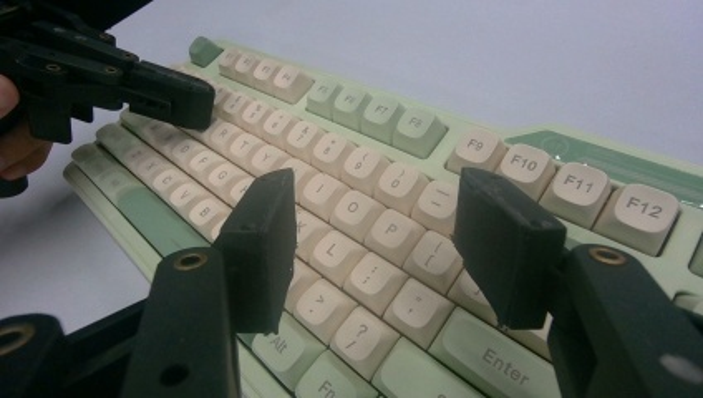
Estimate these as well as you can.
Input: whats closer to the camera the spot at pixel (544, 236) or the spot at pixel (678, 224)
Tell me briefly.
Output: The spot at pixel (544, 236), by the look of it.
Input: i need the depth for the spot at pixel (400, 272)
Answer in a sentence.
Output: It's about 127 millimetres away.
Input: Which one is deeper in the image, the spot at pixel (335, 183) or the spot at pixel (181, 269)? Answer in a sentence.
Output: The spot at pixel (335, 183) is further away.
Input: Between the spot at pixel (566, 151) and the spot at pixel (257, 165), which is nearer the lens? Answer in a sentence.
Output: The spot at pixel (566, 151) is the nearer one.
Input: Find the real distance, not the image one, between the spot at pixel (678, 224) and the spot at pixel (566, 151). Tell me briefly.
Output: roughly 42 millimetres
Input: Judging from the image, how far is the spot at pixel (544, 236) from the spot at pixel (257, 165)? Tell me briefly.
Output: Roughly 136 millimetres in a straight line.
